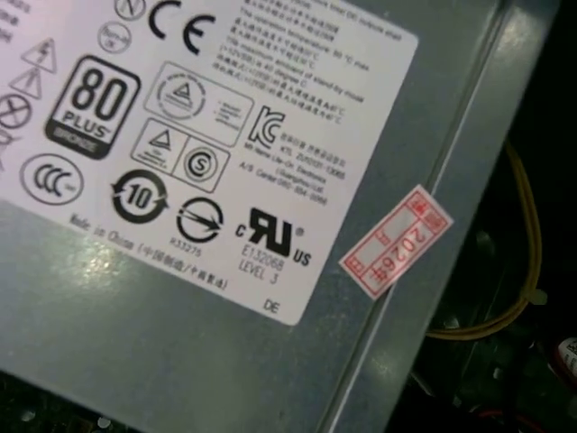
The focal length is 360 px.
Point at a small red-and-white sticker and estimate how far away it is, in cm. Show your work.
Location: (397, 242)
Edges: (356, 282), (437, 202)
Size in pixels = √((437 - 356)² + (282 - 202)²) = 114 px
True size ≈ 1.5 cm
Distance = focal length · true size / size in pixels = 360 · 1.5 / 114 = 4.7 cm
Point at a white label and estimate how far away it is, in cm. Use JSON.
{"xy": [208, 135], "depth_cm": 4.7}
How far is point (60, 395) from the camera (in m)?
0.044
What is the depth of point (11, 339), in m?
0.044
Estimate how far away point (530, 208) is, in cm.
11.6
